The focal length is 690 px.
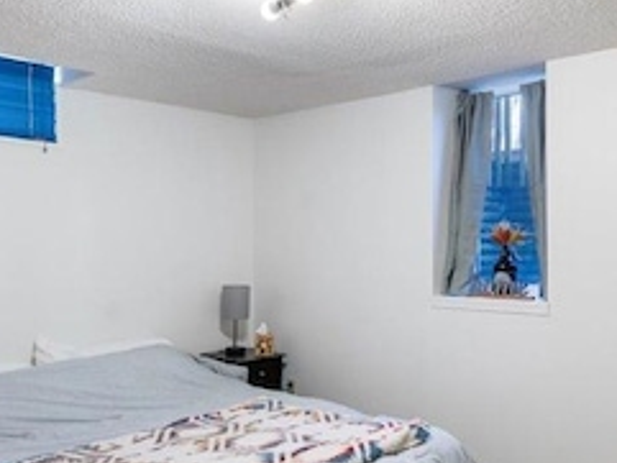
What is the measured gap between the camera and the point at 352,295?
172 inches

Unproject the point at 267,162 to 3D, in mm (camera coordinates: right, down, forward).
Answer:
(-275, -496, 4991)

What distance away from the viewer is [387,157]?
13.7 feet

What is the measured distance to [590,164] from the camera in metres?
3.25

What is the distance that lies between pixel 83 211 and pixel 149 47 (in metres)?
1.29

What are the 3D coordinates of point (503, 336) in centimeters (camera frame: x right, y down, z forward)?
(105, 56, 358)

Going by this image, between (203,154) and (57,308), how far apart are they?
1417mm

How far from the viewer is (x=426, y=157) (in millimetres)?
3963

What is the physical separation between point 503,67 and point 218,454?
7.75 feet

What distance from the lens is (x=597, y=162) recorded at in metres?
3.22

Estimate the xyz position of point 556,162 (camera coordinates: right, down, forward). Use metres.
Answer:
(1.26, -0.35, 3.38)

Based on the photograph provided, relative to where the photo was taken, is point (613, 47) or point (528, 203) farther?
point (528, 203)

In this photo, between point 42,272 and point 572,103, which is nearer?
point 572,103

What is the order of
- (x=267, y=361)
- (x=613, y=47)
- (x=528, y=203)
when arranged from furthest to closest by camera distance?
(x=267, y=361) > (x=528, y=203) > (x=613, y=47)

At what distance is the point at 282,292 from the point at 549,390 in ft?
6.73

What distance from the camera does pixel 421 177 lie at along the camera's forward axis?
157 inches

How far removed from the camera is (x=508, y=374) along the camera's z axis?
3.56 metres

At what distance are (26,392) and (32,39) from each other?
1634 mm

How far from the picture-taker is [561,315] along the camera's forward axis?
3338 mm

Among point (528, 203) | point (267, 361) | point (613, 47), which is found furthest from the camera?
point (267, 361)

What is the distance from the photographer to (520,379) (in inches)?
138

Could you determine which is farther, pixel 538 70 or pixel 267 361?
pixel 267 361

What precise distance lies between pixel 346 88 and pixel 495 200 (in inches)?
43.3
